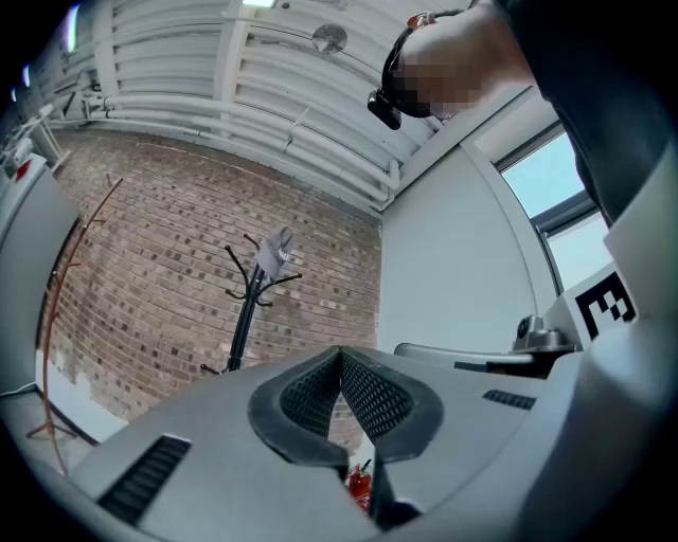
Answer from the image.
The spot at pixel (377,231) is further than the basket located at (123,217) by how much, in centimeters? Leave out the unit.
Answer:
No basket visible.
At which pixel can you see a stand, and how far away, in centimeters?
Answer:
(250,307), 62.4 centimeters
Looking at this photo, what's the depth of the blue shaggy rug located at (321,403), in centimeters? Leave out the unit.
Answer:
Not in view.
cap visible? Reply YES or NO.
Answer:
YES.
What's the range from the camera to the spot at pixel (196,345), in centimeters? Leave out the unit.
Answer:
65.0
